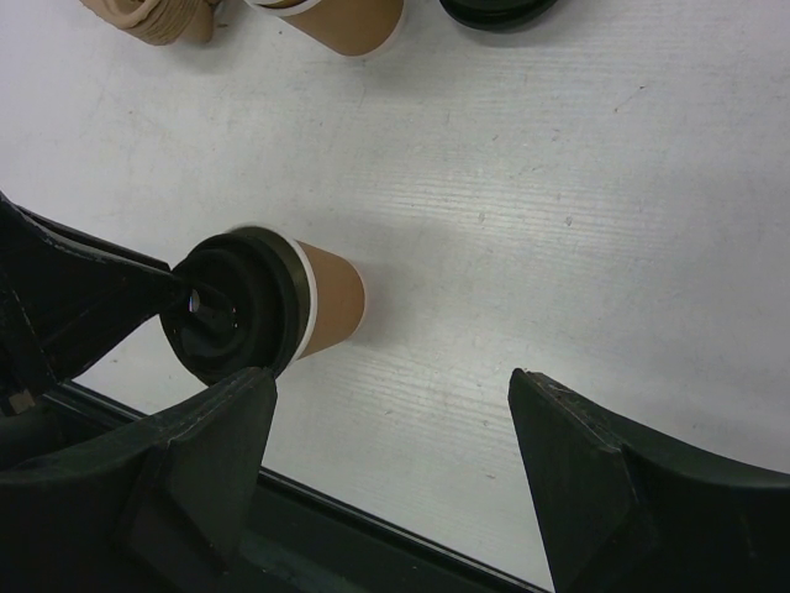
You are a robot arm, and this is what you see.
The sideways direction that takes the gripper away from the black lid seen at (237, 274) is right.
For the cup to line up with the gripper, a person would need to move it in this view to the right.
